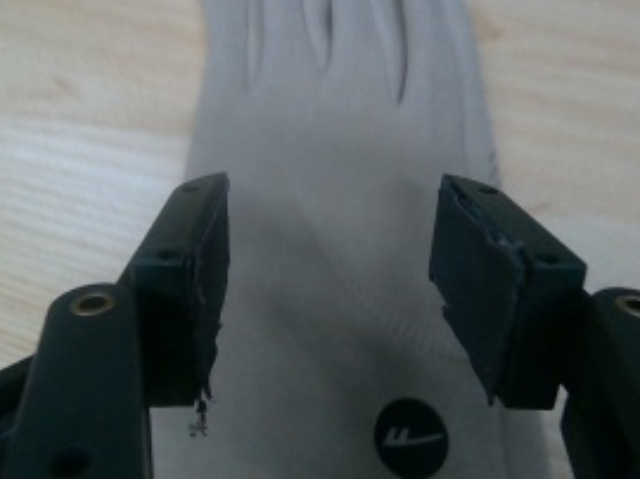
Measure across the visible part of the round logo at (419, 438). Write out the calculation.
True size ~ 1.4 cm
Edge pixels: (375, 438), (449, 438)
Size in pixels = 449 - 375 = 74 px
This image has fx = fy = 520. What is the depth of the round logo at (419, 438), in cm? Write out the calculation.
Distance from the camera = focal length * true size / size in pixels = 520 * 1.4 / 74 = 9.8 cm
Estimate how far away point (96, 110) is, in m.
0.160
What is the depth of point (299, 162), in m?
0.139
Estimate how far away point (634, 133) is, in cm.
15.2
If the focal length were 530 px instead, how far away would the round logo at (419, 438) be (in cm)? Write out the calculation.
Distance from the camera = focal length * true size / size in pixels = 530 * 1.4 / 74 = 10.0 cm
